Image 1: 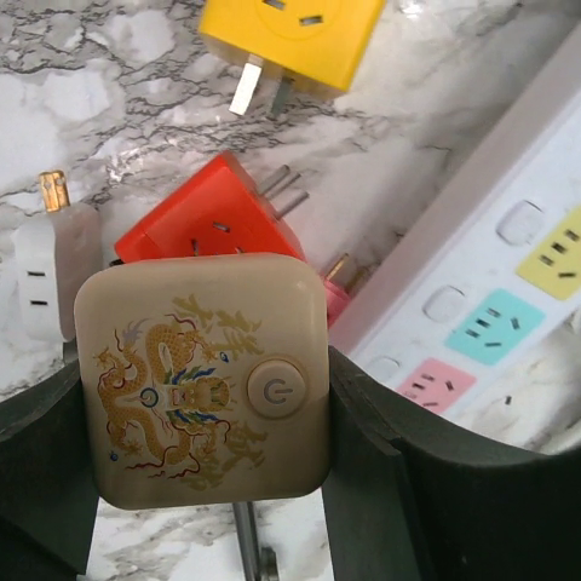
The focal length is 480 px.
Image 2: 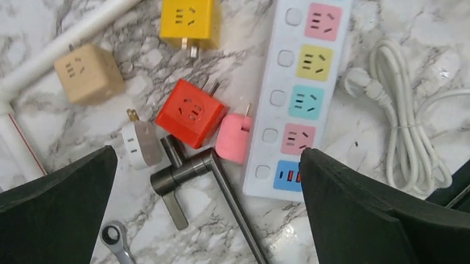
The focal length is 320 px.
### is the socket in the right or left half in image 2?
right

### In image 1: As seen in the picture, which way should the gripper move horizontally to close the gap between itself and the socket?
right

